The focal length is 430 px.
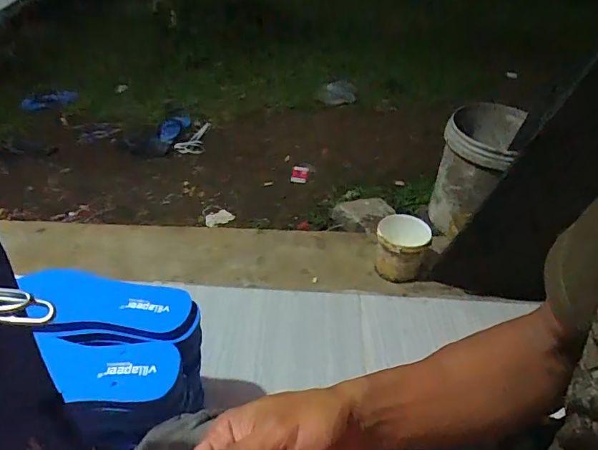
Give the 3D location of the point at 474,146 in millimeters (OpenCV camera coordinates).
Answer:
(509, -227, 1261)

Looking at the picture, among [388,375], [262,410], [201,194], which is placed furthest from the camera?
[201,194]

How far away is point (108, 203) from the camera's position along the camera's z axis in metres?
1.775

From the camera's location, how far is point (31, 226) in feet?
3.893

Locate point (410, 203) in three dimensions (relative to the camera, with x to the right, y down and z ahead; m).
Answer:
(0.402, -0.076, 1.561)

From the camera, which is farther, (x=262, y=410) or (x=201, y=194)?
(x=201, y=194)

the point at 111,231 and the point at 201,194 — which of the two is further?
the point at 201,194

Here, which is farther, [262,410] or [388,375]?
[388,375]

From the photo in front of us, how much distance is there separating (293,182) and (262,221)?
24.4 centimetres

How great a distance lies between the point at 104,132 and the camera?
219.0 cm

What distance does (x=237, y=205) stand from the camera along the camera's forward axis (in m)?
1.612

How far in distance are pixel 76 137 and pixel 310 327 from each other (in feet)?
6.354

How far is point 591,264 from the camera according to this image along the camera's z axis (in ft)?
0.974

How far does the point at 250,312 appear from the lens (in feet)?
2.714

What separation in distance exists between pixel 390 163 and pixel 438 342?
1.247m

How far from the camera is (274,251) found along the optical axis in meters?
1.109

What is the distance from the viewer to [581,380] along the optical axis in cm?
29.1

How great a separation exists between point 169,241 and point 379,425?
955 millimetres

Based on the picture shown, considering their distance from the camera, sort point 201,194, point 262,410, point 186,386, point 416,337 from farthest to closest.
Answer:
point 201,194, point 416,337, point 186,386, point 262,410

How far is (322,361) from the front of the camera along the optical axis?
0.767 m

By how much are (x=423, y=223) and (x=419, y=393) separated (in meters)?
0.785

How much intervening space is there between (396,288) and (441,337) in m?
0.256

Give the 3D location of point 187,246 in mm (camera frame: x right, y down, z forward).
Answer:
(-292, 57, 1133)
